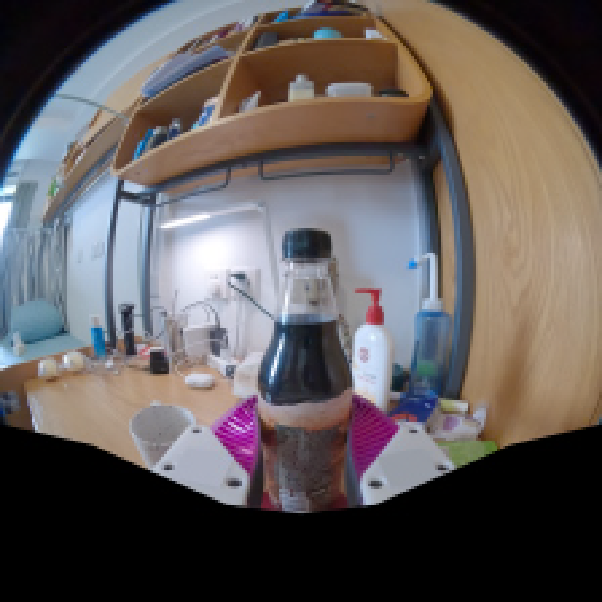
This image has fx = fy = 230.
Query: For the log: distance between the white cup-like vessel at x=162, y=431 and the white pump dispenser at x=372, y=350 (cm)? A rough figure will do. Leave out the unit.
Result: 31
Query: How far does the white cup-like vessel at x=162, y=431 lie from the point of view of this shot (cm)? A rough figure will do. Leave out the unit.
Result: 21
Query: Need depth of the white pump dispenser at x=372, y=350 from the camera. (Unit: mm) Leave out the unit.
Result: 326
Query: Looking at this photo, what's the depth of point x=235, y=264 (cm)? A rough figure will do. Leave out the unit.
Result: 64
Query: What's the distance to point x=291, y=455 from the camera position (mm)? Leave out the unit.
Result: 94
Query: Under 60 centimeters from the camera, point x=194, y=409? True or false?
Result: True
